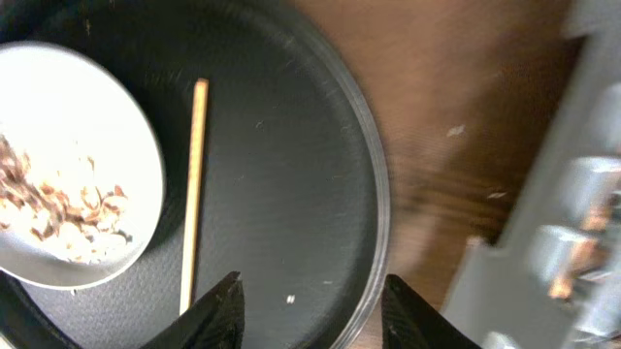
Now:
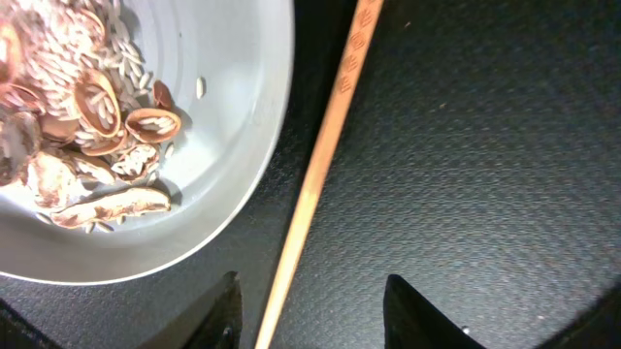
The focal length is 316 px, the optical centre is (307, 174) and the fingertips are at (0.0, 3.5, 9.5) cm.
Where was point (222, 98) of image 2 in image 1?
[143, 188]
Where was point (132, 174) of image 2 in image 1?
[107, 229]
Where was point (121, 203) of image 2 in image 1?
[103, 244]
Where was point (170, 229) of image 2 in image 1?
[125, 254]
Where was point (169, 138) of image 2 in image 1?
[122, 208]
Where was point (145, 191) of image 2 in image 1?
[115, 236]
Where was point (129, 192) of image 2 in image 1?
[107, 238]
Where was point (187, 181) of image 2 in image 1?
[131, 228]
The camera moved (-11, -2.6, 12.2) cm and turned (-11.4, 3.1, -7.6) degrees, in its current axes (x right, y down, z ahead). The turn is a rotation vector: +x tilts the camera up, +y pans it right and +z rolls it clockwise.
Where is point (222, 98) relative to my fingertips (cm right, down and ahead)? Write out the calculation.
Same point in image 1: (143, 188)
Lens distortion: small
Corrected for the turn = (143, 188) rotated by (11.4, -3.1, 7.6) degrees = (121, 100)
Parallax in x = 121 - 222 = -101 px
Pixels from centre = 121 - 307 = -186 px
Depth = (focal length * move right - pixels from centre * move ahead) / parallax = (316 * (-11) - (-186) * 12.2) / (-101) = (-3476 - (-2269.2)) / (-101) = -1206.8 / (-101) = 11.9 cm
Right of the camera = (x - centre x) * depth / focal length = (222 - 307) * 11.9 / 316 = -3.2 cm
Down from the camera = (y - centre y) * depth / focal length = (98 - 174) * 11.9 / 316 = -2.9 cm
Offset = (right, down, depth) - fingertips = (-3.2, -2.9, 11.9) - (0.0, 3.5, 9.5) = (-3.2, -6.4, 2.4) cm
Would the fingertips close on that exact spot? no
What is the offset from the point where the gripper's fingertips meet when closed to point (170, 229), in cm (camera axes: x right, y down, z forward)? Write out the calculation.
Same point in image 1: (125, 254)
Lens distortion: small
Corrected for the turn = (125, 254) rotated by (11.4, -3.1, 7.6) degrees = (101, 165)
Parallax in x = 101 - 170 = -69 px
Pixels from centre = 101 - 307 = -206 px
Depth = (focal length * move right - pixels from centre * move ahead) / parallax = (316 * (-11) - (-206) * 12.2) / (-69) = (-3476 - (-2513.2)) / (-69) = -962.8 / (-69) = 14.0 cm
Right of the camera = (x - centre x) * depth / focal length = (170 - 307) * 14.0 / 316 = -6.1 cm
Down from the camera = (y - centre y) * depth / focal length = (229 - 174) * 14.0 / 316 = 2.4 cm
Offset = (right, down, depth) - fingertips = (-6.1, 2.4, 14.0) - (0.0, 3.5, 9.5) = (-6.1, -1.1, 4.5) cm
Would the fingertips close on that exact spot? no
